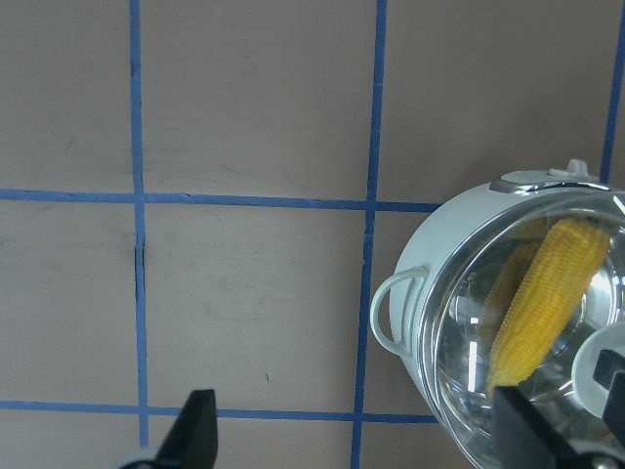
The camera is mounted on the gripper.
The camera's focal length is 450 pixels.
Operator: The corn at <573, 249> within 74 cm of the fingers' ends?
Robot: yes
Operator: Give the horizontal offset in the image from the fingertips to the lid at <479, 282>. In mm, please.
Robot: right 151 mm
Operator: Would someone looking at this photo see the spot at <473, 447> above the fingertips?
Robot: no
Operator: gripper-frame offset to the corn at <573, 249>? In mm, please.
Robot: right 208 mm / up 22 mm / forward 228 mm
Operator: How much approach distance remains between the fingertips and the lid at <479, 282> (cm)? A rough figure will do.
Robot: 29 cm
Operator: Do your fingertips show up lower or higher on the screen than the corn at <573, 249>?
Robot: lower
